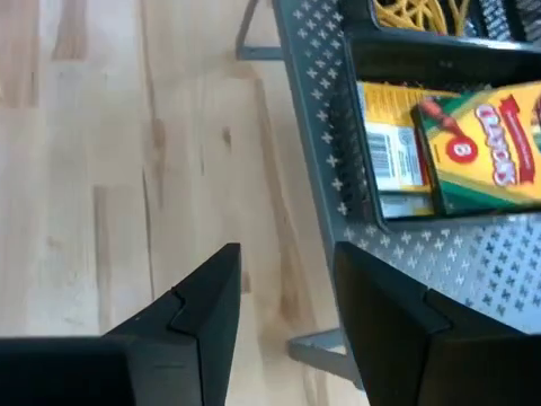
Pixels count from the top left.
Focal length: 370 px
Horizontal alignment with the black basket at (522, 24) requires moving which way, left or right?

right

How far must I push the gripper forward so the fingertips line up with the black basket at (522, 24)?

roughly 0.207 m

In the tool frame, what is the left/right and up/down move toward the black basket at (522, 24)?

0.186 m to the right, 0.085 m up

